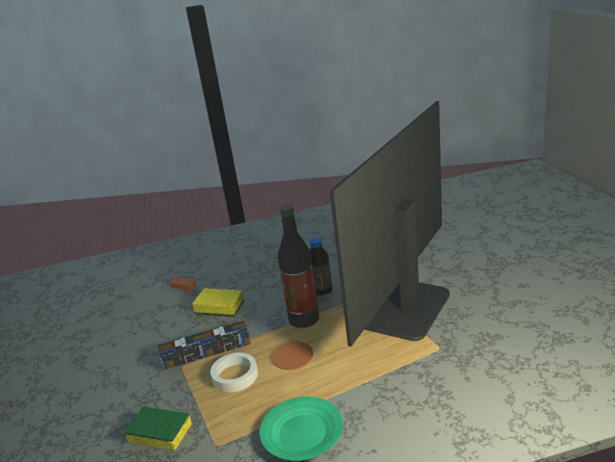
What depth would a depth sensor at the camera report for the coaster near (x=292, y=355)? Use a full sentence.
=> The distance between the lens and the coaster near (x=292, y=355) is 4.3 feet.
Say whether pixel (x=314, y=409) is located less than 1.9 feet from the camera that shot this.
=> No
Ranking the bottle near (x=297, y=273) and the sponge near (x=158, y=427) by distance from the camera, which comes out farther? Use a full sentence.
=> Seen from the camera, of the bottle near (x=297, y=273) and the sponge near (x=158, y=427) the further one is the bottle.
The bottle near (x=297, y=273) is how far from the sponge near (x=158, y=427)? Use a full sentence.
=> The real-world distance between the sponge near (x=158, y=427) and the bottle near (x=297, y=273) is approximately 1.4 feet.
Q: distance between pixel (x=365, y=306) and the coaster near (x=292, y=355)? Use a full sentence.
=> A string stretched from pixel (x=365, y=306) to the coaster near (x=292, y=355) would measure 0.7 feet.
How far is pixel (x=365, y=306) from where the picture was taken? Tell me briefly.
=> The camera sees pixel (x=365, y=306) at a depth of 4.0 feet.
Compute the depth of pixel (x=340, y=299) in camera coordinates. Use a full sentence.
=> As far as I can tell, pixel (x=340, y=299) is 4.9 feet from the camera.
